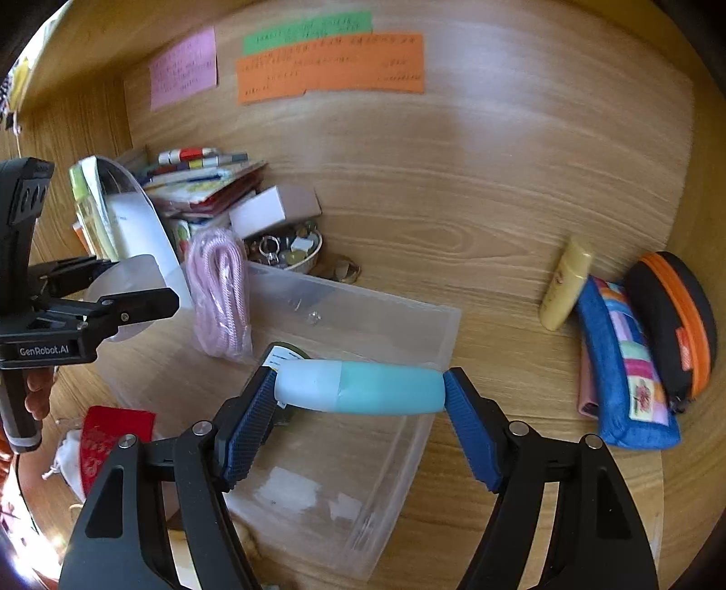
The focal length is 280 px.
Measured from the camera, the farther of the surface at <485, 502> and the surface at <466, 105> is the surface at <466, 105>.
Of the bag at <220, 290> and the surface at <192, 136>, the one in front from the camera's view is the bag at <220, 290>.
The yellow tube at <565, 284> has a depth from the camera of 0.220 m.
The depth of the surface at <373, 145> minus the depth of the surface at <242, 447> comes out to 0.174 m.
